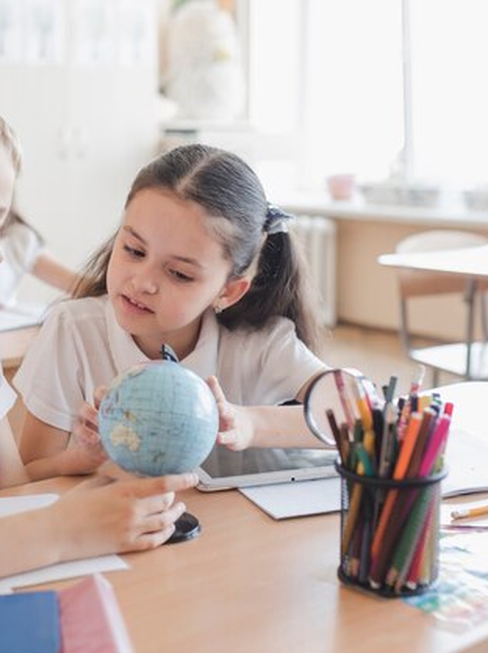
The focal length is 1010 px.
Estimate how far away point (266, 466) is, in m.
1.37
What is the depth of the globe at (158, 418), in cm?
102.5
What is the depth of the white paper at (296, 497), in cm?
124.4
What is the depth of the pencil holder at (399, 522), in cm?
97.1
